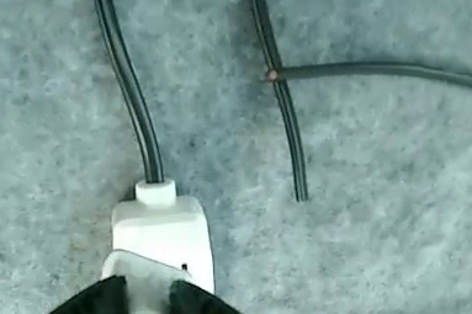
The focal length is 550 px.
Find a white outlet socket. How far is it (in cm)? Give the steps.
Location: (162, 225)
Edge pixels: (118, 204), (209, 244)
Size in pixels = √((209 − 118)² + (244 − 204)²) = 99 px
Actual size ≈ 3.0 cm
Depth = focal length × actual size ÷ size in pixels = 550 × 3.0 ÷ 99 = 16.7 cm
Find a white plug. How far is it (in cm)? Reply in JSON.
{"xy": [144, 281], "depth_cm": 13.6}
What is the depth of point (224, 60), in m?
0.162
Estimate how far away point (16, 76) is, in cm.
15.5
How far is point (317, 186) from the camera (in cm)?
18.2
